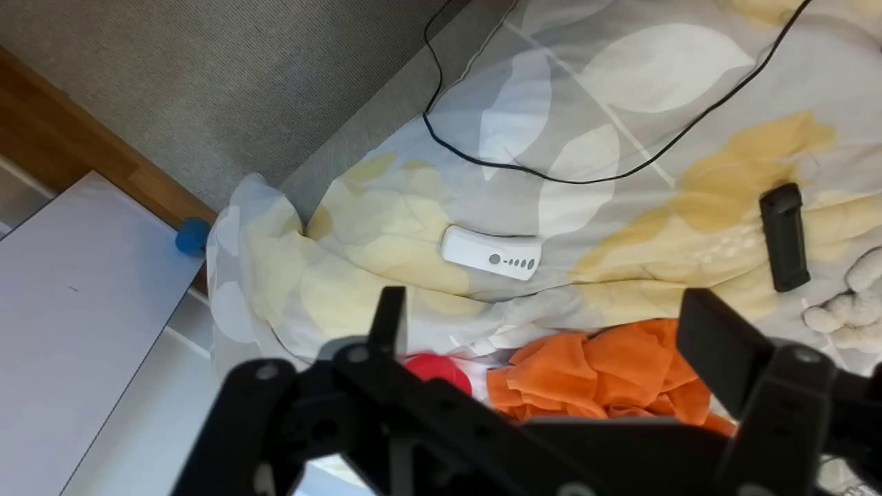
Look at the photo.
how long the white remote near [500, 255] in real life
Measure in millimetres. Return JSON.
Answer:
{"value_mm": 132}
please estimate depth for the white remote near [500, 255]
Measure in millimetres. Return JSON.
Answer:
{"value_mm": 661}
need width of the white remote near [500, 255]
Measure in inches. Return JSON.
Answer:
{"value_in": 1.9}
